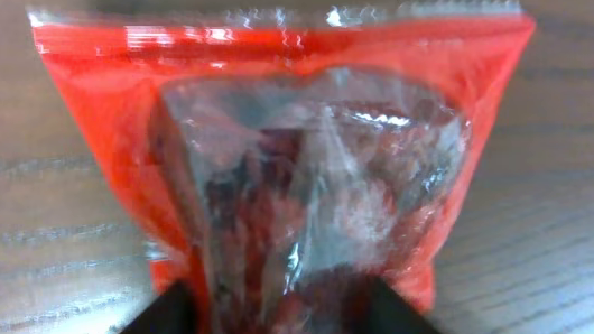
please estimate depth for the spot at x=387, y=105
I'd estimate 10.1 centimeters.

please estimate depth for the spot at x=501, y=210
I'd estimate 12.4 centimeters.

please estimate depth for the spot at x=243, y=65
I'd estimate 9.6 centimeters.

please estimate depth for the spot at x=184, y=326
I'd estimate 7.8 centimeters.

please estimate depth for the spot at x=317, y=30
I'd estimate 10.4 centimeters.

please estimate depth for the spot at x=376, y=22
I'd estimate 11.0 centimeters.

